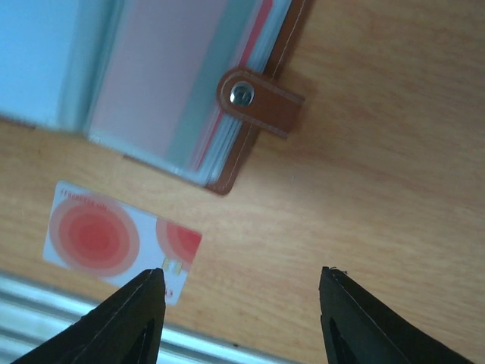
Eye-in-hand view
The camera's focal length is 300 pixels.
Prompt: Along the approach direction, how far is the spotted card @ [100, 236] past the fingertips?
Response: 6.8 cm

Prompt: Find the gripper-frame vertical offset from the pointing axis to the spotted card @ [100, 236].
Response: 3.2 cm down

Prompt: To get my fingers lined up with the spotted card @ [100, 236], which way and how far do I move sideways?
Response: 8.2 cm to the left

